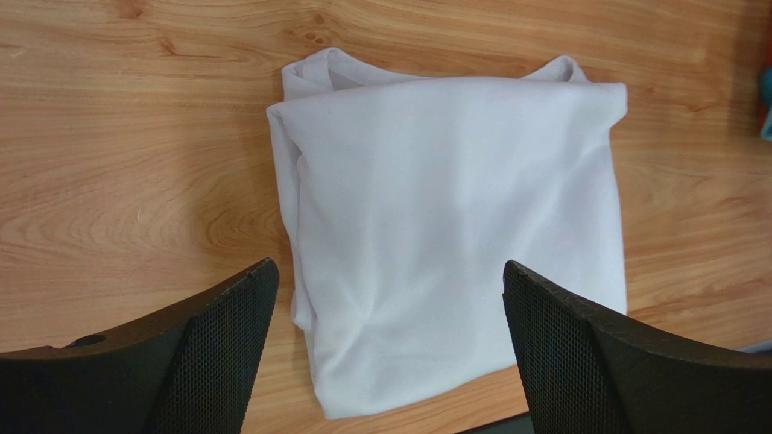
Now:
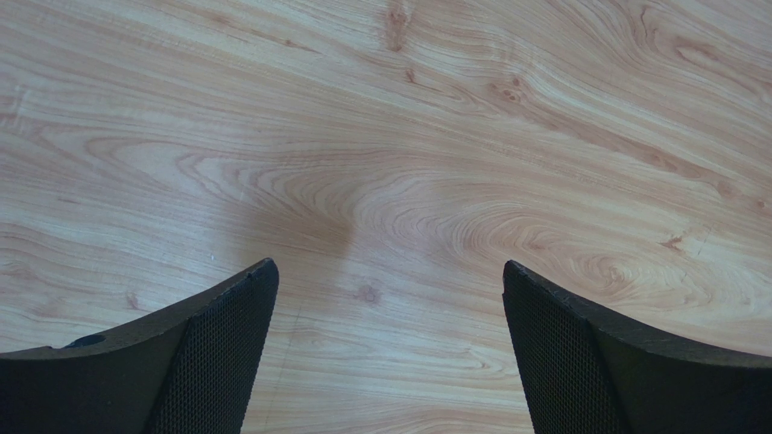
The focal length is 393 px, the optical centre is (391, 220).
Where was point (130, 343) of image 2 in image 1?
on the gripper
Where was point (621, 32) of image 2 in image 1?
out of view
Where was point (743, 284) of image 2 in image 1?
[642, 181]
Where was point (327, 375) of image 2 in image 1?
hidden
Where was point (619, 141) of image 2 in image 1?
[472, 60]
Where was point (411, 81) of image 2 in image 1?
[172, 53]
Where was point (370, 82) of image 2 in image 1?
[113, 69]
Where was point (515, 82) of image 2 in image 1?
[318, 19]
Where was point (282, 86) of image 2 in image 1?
out of view
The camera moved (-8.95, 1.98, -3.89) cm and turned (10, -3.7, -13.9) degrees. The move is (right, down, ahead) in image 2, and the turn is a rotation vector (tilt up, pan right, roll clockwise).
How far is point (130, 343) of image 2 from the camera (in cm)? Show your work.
In image 1: it moves with the camera, so can't triangulate
Depth by eye ~ 7.3 cm
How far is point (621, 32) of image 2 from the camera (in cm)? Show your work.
In image 1: out of view, so can't triangulate
Depth by eye ~ 29.7 cm
